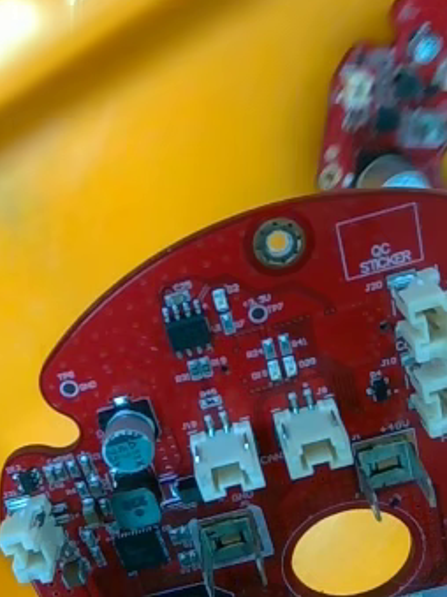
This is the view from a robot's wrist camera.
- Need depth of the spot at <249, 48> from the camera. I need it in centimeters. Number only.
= 18.9
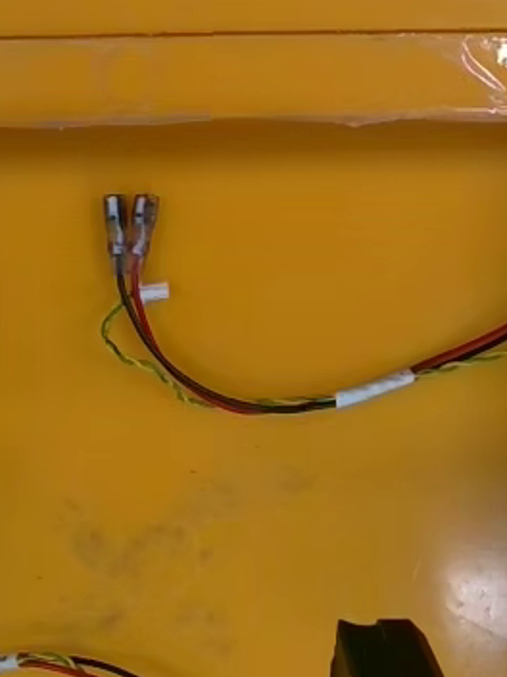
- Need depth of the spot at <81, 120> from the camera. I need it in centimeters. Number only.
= 13.8
